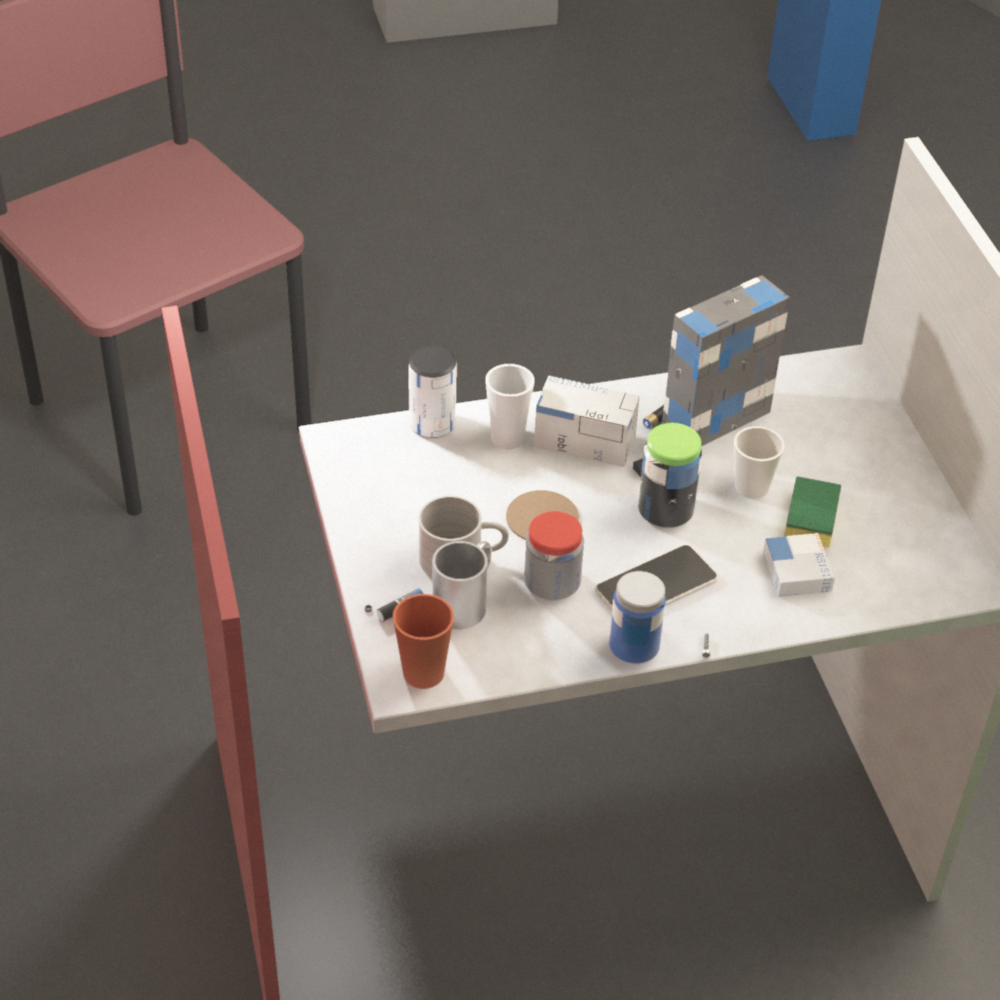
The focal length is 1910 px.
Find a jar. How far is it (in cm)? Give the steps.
Location: (637, 617)
Edges: (633, 662), (642, 572)
Apparent span = sqrt((642 - 633)^2 + (662 - 572)^2) = 90 px
Real span: about 12.0 cm
Depth = focal length * real span / apparent span = 1910 * 12.0 / 90 = 254.7 cm
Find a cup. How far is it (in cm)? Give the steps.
Location: (756, 460)
Edges: (759, 427), (759, 497)
Apparent span = 497 - 427 = 70 px
Real span: about 9.7 cm
Depth = focal length * real span / apparent span = 1910 * 9.7 / 70 = 264.7 cm
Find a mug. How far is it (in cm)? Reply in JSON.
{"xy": [451, 527], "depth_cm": 257.1}
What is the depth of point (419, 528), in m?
2.501
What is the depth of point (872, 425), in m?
2.767
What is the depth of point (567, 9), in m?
4.875
